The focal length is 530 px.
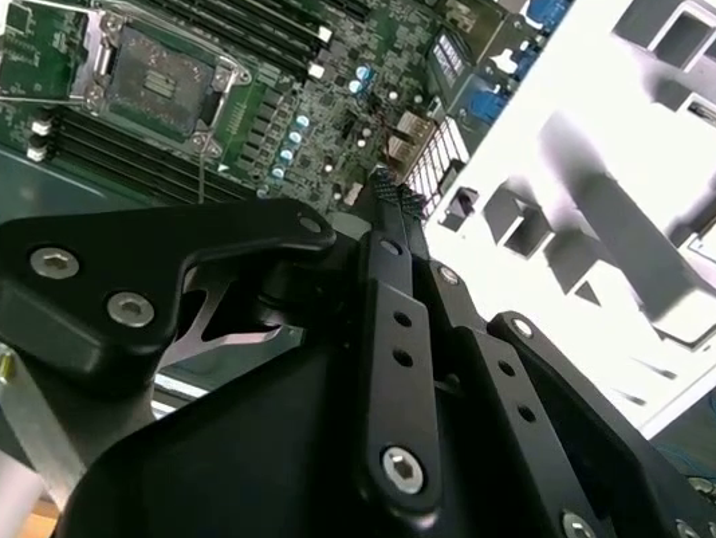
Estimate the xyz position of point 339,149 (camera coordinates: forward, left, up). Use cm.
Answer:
(35.6, 1.2, 8.1)

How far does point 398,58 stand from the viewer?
0.322m

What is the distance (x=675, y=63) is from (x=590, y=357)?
27.1 centimetres

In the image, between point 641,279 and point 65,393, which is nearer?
point 65,393

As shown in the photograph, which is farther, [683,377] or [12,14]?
[683,377]

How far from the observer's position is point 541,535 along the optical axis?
6.6cm

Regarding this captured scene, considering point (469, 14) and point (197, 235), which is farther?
point (469, 14)

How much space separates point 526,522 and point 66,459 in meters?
0.058

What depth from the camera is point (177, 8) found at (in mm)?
305

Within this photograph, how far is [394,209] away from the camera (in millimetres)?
149

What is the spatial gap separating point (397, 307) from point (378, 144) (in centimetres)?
26.9

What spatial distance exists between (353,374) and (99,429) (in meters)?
0.035

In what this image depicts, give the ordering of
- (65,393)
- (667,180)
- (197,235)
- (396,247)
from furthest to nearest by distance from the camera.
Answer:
1. (667,180)
2. (396,247)
3. (197,235)
4. (65,393)

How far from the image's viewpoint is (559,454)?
0.080 metres

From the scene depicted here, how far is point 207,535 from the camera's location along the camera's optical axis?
0.055 m

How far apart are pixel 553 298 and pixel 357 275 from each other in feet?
1.247

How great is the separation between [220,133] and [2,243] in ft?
0.964

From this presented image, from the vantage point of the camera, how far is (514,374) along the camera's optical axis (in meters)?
0.095

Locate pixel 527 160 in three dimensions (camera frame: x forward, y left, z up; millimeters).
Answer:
(376, -120, 77)

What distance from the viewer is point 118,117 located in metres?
0.342

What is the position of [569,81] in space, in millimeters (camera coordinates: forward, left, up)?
(183, -73, 65)

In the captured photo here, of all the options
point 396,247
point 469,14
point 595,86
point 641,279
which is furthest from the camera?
point 595,86

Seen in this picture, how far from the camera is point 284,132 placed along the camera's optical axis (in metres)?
0.349
